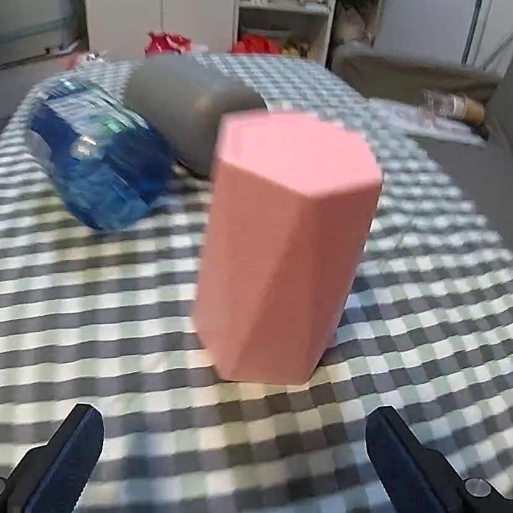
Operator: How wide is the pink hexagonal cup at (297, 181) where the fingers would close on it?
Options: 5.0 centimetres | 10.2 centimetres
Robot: 5.0 centimetres
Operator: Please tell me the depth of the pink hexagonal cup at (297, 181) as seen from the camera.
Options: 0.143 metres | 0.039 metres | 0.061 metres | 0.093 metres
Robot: 0.093 metres
